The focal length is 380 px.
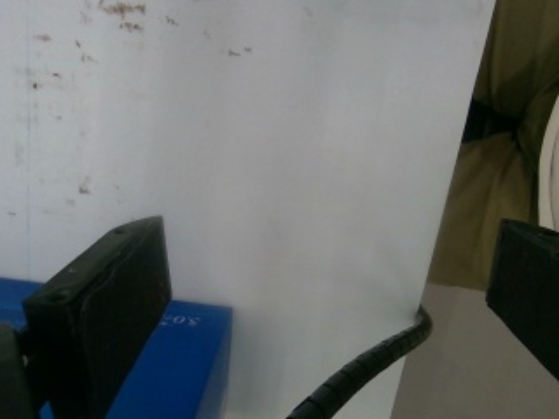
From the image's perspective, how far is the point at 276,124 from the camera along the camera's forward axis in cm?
26.1

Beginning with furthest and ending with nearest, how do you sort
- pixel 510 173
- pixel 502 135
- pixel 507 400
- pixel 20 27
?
1. pixel 507 400
2. pixel 502 135
3. pixel 510 173
4. pixel 20 27

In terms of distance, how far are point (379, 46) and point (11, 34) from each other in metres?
0.245

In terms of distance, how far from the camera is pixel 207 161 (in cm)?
26.9

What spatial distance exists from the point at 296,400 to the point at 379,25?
28.8cm

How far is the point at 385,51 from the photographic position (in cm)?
24.8

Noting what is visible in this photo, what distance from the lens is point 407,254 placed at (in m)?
0.276

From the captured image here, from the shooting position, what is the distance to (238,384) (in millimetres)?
306

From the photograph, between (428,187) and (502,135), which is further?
(502,135)

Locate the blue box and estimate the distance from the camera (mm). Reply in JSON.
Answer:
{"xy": [182, 348], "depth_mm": 236}

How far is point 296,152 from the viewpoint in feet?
0.868

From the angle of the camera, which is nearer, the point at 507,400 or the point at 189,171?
the point at 189,171

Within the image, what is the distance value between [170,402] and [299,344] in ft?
0.415

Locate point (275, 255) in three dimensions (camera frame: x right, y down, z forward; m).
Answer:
(-0.003, 0.034, 0.282)

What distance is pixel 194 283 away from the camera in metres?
0.289

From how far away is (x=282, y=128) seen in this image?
0.262 m

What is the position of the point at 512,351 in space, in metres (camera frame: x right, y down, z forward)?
(0.594, 0.363, 0.941)

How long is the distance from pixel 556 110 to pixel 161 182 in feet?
1.082
